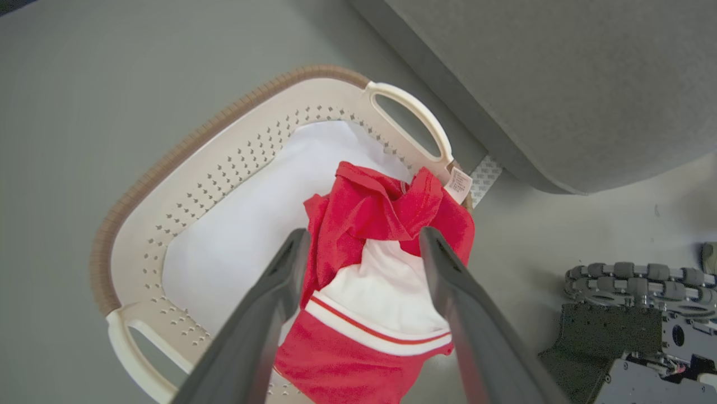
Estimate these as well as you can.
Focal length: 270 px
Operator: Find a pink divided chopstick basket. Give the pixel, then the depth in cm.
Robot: Not in frame.
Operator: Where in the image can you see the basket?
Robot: (185, 163)
